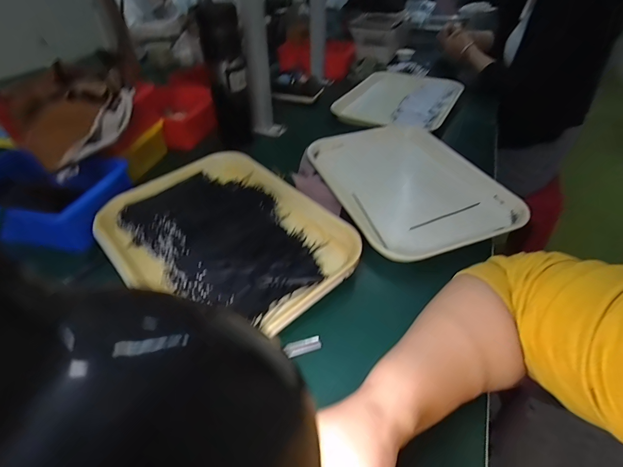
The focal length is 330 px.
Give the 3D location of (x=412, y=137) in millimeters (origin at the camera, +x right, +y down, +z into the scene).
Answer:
(180, -171, 594)

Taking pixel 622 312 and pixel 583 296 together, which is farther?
pixel 583 296

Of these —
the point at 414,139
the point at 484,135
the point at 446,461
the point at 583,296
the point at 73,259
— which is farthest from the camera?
the point at 484,135

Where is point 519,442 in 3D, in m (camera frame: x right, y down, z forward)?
(0.314, 0.316, 0.504)

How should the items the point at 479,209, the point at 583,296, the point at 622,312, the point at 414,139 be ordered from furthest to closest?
1. the point at 414,139
2. the point at 479,209
3. the point at 583,296
4. the point at 622,312

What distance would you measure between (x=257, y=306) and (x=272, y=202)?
0.148 meters

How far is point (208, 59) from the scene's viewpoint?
1.719ft

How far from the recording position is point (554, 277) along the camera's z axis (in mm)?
245

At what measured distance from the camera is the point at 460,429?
0.259 m

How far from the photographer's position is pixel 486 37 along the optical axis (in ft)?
3.874

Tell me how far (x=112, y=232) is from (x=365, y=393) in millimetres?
373

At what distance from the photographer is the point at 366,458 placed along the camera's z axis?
0.551ft

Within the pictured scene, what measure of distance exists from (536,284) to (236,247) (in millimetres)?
294

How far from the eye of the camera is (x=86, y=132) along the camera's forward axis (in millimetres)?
440

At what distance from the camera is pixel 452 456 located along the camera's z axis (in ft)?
0.831

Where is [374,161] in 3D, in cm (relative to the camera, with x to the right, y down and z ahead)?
(11.7, -13.6, 62.5)

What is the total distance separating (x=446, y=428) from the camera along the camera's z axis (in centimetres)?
26.2

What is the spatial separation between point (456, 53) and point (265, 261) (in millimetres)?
919

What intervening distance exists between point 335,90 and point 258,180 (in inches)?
22.44

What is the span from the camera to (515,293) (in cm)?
26.6

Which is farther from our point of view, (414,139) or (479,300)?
(414,139)

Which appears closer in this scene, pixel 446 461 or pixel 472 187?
pixel 446 461

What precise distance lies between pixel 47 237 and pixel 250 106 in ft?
1.251
